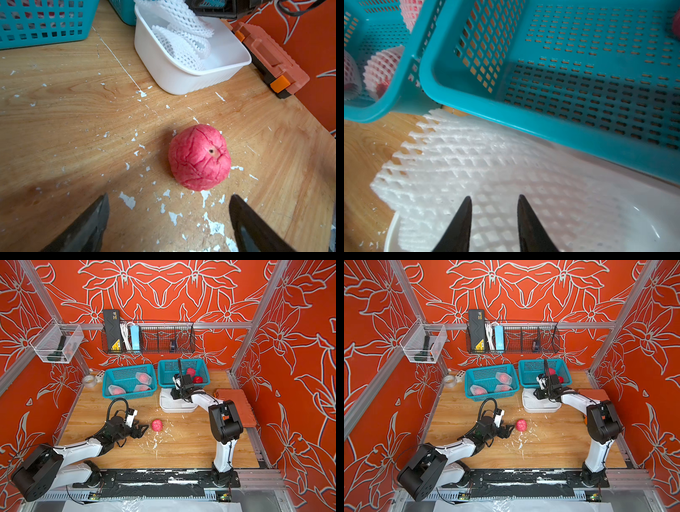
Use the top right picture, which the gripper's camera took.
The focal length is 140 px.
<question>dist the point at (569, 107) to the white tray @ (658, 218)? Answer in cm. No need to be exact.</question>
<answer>12 cm</answer>
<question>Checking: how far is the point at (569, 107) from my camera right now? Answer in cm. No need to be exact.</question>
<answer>19 cm</answer>
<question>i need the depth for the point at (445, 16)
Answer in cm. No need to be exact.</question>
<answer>12 cm</answer>
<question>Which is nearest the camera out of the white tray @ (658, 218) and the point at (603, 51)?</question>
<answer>the white tray @ (658, 218)</answer>
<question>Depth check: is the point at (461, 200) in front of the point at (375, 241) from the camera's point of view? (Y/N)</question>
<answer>Y</answer>
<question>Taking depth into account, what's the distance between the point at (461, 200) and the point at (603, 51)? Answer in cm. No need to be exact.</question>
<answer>24 cm</answer>
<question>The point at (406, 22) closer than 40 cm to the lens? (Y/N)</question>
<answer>Y</answer>
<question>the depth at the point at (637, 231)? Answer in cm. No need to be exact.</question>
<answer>15 cm</answer>
